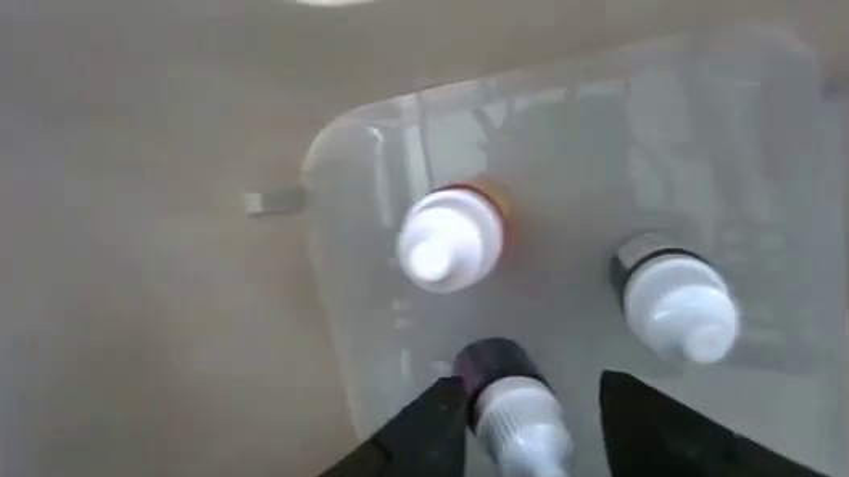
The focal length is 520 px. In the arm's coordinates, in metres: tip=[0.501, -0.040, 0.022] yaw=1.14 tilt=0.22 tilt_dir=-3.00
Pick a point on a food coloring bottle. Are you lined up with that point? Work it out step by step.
Food coloring bottle: at (517, 426)
Spot straight below the gripper: (529, 386)
Error right in the image ≈ -0.002 m
Error up in the image ≈ 0.001 m
Image right, in the arm's axes = (cos(yaw), sin(yaw)) = (cos(1.14), sin(1.14)) = (0.418, 0.909)
Image up, in the arm's axes = (-sin(yaw), cos(yaw)) = (-0.909, 0.418)
Move = error right · image right + error up · image up = -0.002 · (0.418, 0.909) + 0.001 · (-0.909, 0.418) = (-0.002, -0.001) m
New position = tip + move = (0.501, -0.040) + (-0.002, -0.001) = (0.499, -0.041) m
Length of the move = √((-0.002)² + (-0.001)²) = 0.002 m
Lined up (within 0.02 m)? 0.002 < 0.02, so yes
